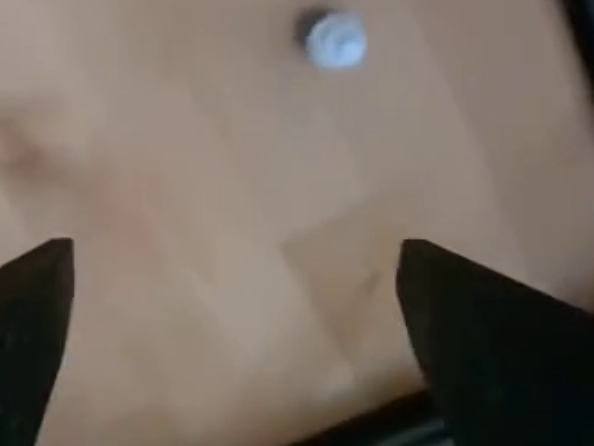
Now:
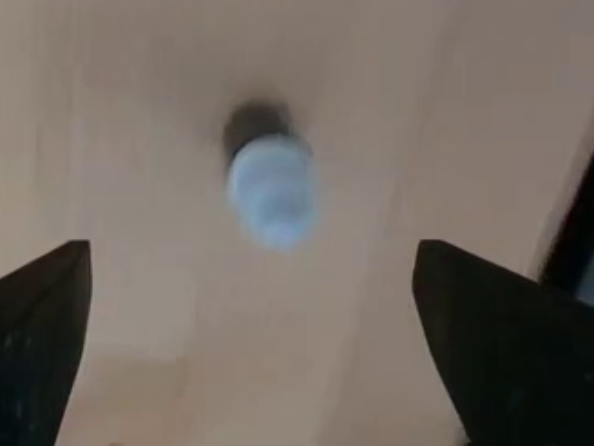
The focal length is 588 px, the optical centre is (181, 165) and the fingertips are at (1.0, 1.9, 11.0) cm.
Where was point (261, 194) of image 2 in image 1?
[330, 43]
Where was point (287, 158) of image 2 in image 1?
[335, 17]
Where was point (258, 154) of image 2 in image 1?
[320, 27]
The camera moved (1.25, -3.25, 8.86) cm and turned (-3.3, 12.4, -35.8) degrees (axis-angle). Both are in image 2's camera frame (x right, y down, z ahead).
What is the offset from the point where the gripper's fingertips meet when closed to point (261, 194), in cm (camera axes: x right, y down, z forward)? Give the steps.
Match in image 1: (330, 43)
Lens distortion: small
With the camera's turn undone = (330, 43) rotated by (3.3, -12.4, 35.8) degrees = (260, 85)
Disparity in y = 85 - 194 = -109 px
Pixels from centre = 85 - 165 = -80 px
Depth = (focal length * move down - pixels from centre * move ahead) / disparity = (588 * (-3.25) - (-80) * 8.86) / (-109) = (-1911 - (-708.8)) / (-109) = -1202.2 / (-109) = 11.0 cm
Right of the camera = (x - centre x) * depth / focal length = (261 - 181) * 11.0 / 588 = 1.5 cm
Down from the camera = (y - centre y) * depth / focal length = (194 - 165) * 11.0 / 588 = 0.5 cm
Offset = (right, down, depth) - fingertips = (1.5, 0.5, 11.0) - (1.0, 1.9, 11.0) = (0.5, -1.4, 0.0) cm
Between the fingers? maybe
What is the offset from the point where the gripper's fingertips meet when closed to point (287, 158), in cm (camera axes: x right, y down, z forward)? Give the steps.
Match in image 1: (335, 17)
Lens distortion: small
With the camera's turn undone = (335, 17) rotated by (3.3, -12.4, 35.8) degrees = (278, 67)
Disparity in y = 67 - 158 = -91 px
Pixels from centre = 67 - 165 = -98 px
Depth = (focal length * move down - pixels from centre * move ahead) / disparity = (588 * (-3.25) - (-98) * 8.86) / (-91) = (-1911 - (-868.28)) / (-91) = -1042.72 / (-91) = 11.5 cm
Right of the camera = (x - centre x) * depth / focal length = (287 - 181) * 11.5 / 588 = 2.1 cm
Down from the camera = (y - centre y) * depth / focal length = (158 - 165) * 11.5 / 588 = -0.1 cm
Offset = (right, down, depth) - fingertips = (2.1, -0.1, 11.5) - (1.0, 1.9, 11.0) = (1.1, -2.0, 0.5) cm
Between the fingers? maybe
